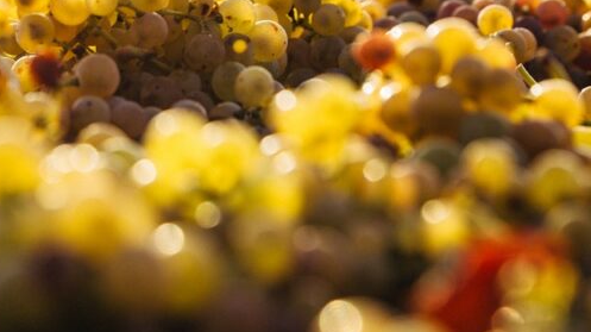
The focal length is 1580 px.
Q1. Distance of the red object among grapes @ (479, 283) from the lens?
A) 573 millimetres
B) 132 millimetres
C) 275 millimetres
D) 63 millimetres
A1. C

